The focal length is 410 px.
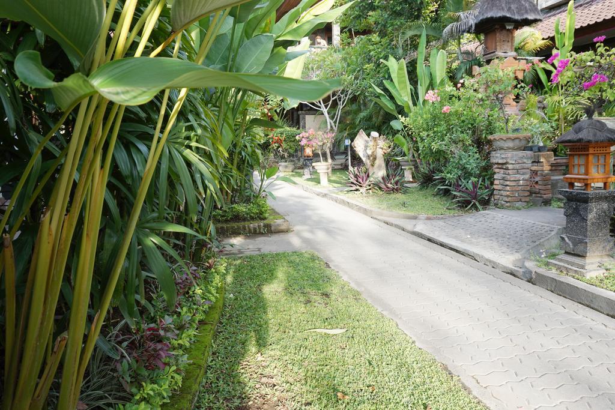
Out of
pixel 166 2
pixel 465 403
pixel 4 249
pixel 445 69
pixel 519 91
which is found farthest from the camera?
pixel 445 69

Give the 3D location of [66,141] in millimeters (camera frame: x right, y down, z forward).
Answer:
(-1145, -302, 1970)

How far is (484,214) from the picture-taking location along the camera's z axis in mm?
7113

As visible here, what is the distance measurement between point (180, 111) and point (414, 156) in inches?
385

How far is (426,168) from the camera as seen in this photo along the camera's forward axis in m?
10.0

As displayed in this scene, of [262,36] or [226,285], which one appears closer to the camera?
[262,36]

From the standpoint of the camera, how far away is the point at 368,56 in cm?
1330

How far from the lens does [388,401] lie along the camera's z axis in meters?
2.32

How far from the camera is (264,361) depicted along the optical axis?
2752 mm

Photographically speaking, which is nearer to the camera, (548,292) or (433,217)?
(548,292)

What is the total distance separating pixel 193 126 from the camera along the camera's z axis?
2.88m

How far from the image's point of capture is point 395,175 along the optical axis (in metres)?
10.5

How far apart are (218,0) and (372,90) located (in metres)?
12.6

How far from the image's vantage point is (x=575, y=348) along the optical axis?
3.03m

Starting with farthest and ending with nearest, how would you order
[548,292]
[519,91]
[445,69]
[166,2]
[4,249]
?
[445,69]
[519,91]
[548,292]
[166,2]
[4,249]

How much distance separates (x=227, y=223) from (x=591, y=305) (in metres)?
4.81

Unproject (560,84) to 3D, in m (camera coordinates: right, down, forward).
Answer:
(5.33, -2.54, 8.73)

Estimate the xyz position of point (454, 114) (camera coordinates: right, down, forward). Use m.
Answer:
(3.12, -1.92, 8.77)

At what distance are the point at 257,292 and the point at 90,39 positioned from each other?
3.32m

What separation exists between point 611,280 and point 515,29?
23.0 ft

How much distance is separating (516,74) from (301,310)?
8.05 m

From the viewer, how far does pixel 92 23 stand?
873 mm

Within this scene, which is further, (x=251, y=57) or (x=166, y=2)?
(x=251, y=57)
